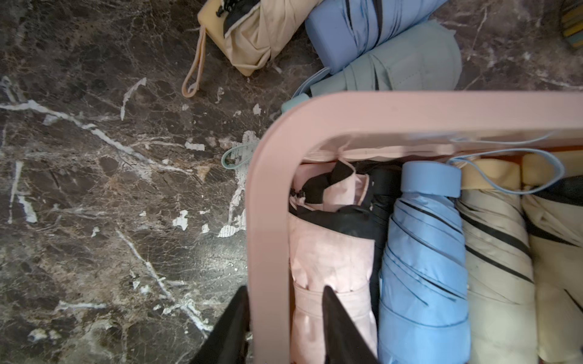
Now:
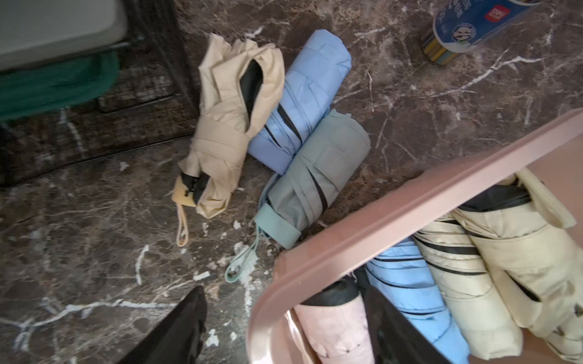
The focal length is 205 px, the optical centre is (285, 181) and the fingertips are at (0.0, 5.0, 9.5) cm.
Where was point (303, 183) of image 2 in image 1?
[362, 85]
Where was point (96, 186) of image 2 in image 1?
out of view
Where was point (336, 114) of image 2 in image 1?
[437, 25]
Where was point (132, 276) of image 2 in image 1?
[116, 105]
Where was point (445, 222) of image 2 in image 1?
[513, 206]
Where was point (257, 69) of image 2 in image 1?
out of view
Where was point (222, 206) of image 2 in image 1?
[254, 61]
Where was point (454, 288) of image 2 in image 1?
[487, 283]
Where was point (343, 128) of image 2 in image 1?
[439, 43]
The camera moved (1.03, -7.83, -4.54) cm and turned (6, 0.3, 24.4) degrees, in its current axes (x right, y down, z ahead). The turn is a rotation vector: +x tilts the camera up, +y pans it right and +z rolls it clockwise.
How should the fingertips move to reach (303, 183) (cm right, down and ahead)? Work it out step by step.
Same point in image 1: (362, 85)
Lens distortion: small
Corrected for the turn = (362, 85) rotated by (-6, -0.3, -24.4) degrees = (317, 88)
Shift in y = 88 − 183 = -95 px
Pixels from centre = 88 − 181 = -93 px
Depth = (focal length × move down − pixels from centre × move ahead) / shift = (205 × (-7.83) − (-93) × (-4.54)) / (-95) = (-1605.15 − 422.22) / (-95) = -2027.37 / (-95) = 21.3 cm
Right of the camera = (x − centre x) × depth / focal length = (303 − 285) × 21.3 / 205 = 1.9 cm
Down from the camera = (y − centre y) × depth / focal length = (183 − 181) × 21.3 / 205 = 0.2 cm
From the fingertips = (right, down, depth) − fingertips = (1.9, 0.2, 21.3) − (0.0, 5.0, 9.5) = (1.9, -4.8, 11.8) cm
Would the fingertips close on that exact spot? no
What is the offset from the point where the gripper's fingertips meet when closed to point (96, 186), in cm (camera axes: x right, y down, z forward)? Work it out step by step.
Same point in image 1: out of view, so can't triangulate
Estimated depth ≈ 23.3 cm
Right of the camera = (x − centre x) × depth / focal length = (96 − 285) × 23.3 / 205 = -21.5 cm
Down from the camera = (y − centre y) × depth / focal length = (186 − 181) × 23.3 / 205 = 0.6 cm
From the fingertips = (right, down, depth) − fingertips = (-21.5, 0.6, 23.3) − (0.0, 5.0, 9.5) = (-21.5, -4.4, 13.8) cm
Would the fingertips close on that exact spot? no
